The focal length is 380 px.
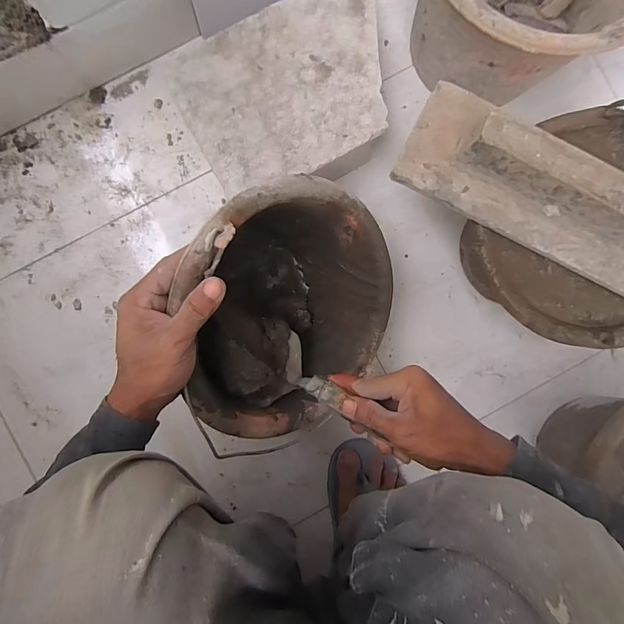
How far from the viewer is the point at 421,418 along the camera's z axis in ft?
1.061

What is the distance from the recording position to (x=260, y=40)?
1.462ft

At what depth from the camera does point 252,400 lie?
389 mm

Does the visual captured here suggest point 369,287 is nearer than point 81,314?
Yes

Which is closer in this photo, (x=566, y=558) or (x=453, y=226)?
(x=566, y=558)

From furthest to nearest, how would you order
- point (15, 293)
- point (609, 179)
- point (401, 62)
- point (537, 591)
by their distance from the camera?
1. point (401, 62)
2. point (15, 293)
3. point (609, 179)
4. point (537, 591)

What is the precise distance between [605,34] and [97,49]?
591 millimetres

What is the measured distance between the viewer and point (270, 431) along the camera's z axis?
385 mm

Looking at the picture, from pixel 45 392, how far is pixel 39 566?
42.6cm

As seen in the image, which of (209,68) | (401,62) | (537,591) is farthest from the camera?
(401,62)

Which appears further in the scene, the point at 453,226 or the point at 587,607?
the point at 453,226

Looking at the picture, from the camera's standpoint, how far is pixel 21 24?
0.428 metres

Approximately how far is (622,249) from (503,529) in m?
0.338

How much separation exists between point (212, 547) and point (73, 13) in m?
0.553

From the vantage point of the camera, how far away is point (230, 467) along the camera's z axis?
54.1 cm

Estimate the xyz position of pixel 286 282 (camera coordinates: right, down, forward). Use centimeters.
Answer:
(-3.4, -3.9, 50.4)

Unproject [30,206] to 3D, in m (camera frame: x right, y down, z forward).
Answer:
(-0.399, -0.149, 0.520)

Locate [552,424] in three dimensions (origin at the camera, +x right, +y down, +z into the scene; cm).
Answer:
(32.6, 15.3, 54.3)

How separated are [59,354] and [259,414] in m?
0.328

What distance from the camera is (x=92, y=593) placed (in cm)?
16.1

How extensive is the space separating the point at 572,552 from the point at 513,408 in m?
0.423

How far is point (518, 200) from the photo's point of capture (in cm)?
39.0

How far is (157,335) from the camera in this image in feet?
0.919
